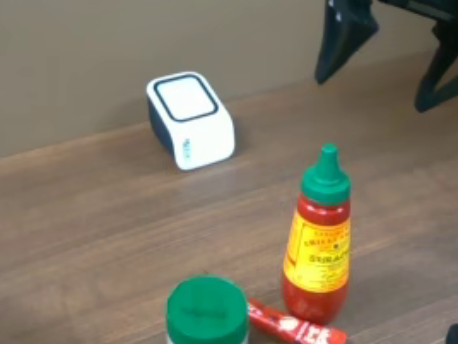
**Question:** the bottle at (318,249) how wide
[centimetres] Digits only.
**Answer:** 4.9

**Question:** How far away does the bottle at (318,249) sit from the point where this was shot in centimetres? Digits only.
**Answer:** 47.1

